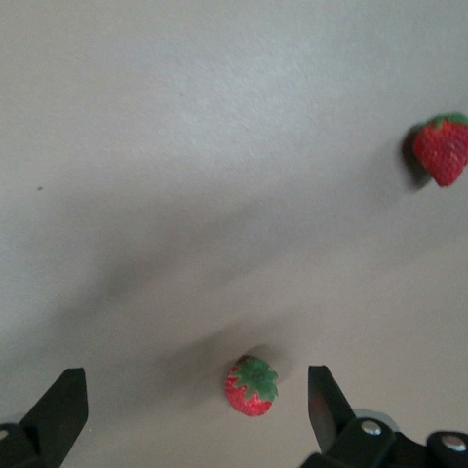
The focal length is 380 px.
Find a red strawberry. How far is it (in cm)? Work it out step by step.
Location: (447, 141)
Edge pixels: (428, 120), (465, 165)
Size in the image = sqrt((465 - 428)^2 + (165 - 120)^2) = 58 px
True size ≈ 3.1 cm
Depth = focal length * true size / size in the image = 380 * 3.1 / 58 = 20.3 cm
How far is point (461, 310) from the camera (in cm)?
24.3
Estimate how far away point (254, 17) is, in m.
0.20
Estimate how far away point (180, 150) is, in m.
0.21
